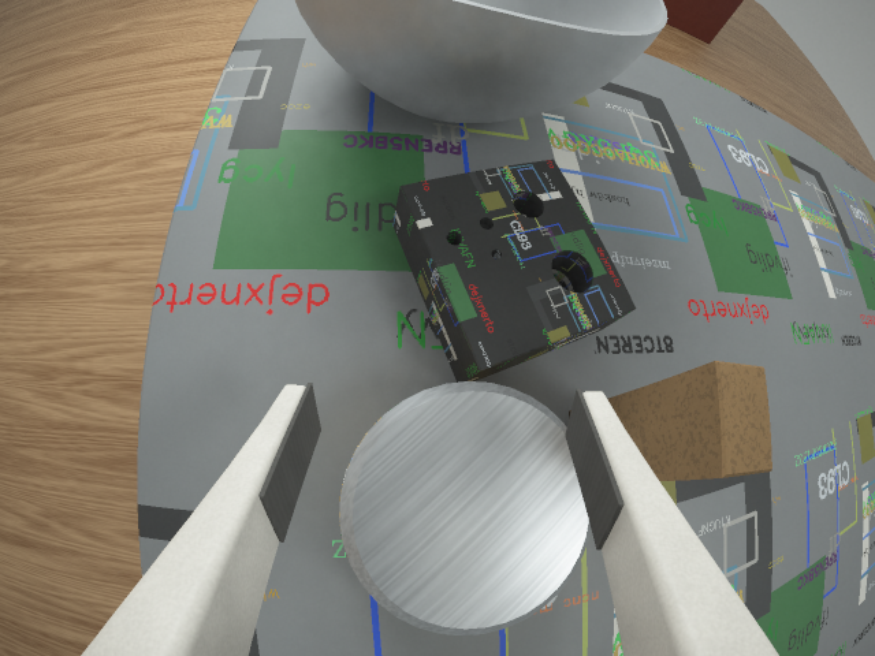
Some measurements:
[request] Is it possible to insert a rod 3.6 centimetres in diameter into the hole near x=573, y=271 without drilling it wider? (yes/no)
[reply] No
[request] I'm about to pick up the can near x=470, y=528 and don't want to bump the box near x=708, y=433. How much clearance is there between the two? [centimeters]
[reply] 0.6
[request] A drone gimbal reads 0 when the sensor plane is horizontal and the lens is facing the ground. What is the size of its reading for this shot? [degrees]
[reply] 22
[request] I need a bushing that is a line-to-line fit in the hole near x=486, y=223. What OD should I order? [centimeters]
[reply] 0.6
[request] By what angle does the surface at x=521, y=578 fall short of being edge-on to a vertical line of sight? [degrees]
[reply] 90
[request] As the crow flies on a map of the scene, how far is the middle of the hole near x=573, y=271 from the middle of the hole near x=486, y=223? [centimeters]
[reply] 3.9
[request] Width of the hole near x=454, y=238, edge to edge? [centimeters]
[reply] 0.6
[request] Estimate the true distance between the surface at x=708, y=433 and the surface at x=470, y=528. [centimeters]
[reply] 7.3
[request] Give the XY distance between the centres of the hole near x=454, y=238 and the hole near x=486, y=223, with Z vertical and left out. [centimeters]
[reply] 1.5
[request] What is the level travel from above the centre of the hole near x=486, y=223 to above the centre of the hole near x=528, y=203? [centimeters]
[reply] 2.3
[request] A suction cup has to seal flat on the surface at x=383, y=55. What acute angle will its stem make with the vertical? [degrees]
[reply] 73
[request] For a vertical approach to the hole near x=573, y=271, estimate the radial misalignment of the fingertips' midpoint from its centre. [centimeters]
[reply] 8.2
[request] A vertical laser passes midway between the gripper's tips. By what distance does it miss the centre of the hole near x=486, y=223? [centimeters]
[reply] 7.9
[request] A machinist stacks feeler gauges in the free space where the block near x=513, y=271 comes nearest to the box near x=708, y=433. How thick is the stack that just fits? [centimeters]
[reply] 2.7
